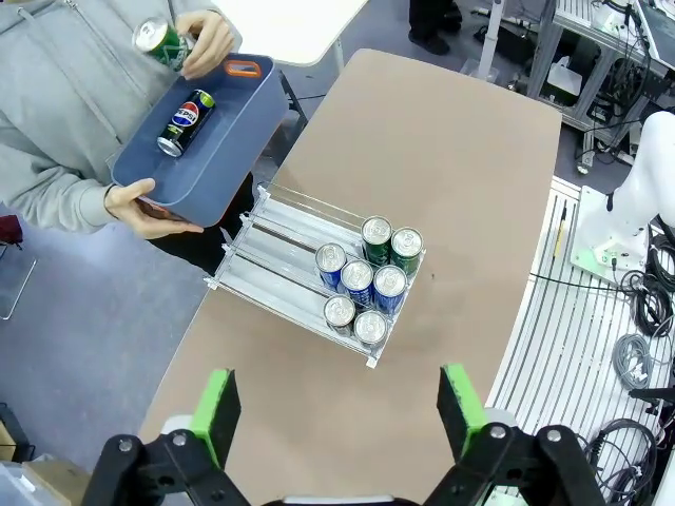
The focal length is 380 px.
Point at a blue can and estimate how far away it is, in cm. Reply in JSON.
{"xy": [357, 273], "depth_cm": 59.7}
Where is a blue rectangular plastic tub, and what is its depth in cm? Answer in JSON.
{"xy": [197, 183], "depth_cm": 49.1}
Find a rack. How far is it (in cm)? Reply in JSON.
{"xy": [268, 268], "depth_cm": 76.4}
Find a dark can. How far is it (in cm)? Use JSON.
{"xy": [188, 120], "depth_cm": 57.2}
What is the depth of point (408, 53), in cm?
219.8
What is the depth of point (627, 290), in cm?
77.4
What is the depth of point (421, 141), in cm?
84.3
